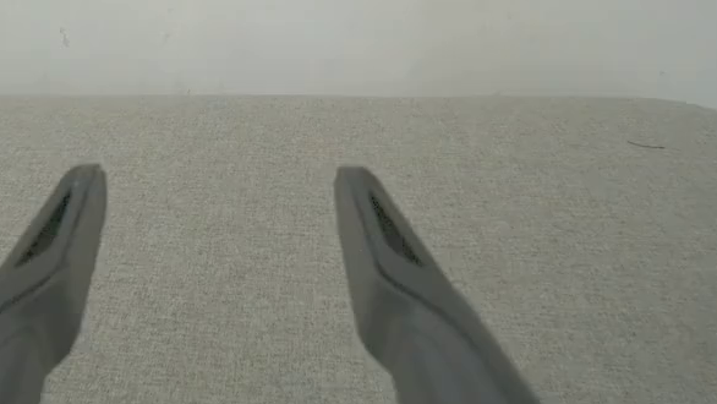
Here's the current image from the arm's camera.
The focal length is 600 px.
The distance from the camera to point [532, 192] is 360 mm.
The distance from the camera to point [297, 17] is 543 mm.
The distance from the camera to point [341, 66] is 579 mm.
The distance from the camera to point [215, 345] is 257 mm.
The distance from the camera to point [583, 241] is 330 mm.
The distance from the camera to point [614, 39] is 572 mm.
